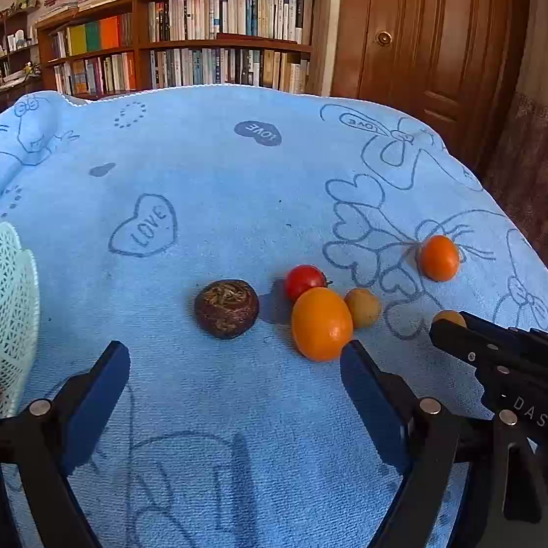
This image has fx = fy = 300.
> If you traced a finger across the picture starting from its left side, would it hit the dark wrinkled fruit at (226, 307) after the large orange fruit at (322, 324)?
no
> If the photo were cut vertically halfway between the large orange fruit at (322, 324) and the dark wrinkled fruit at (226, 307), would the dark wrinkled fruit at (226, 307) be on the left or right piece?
left
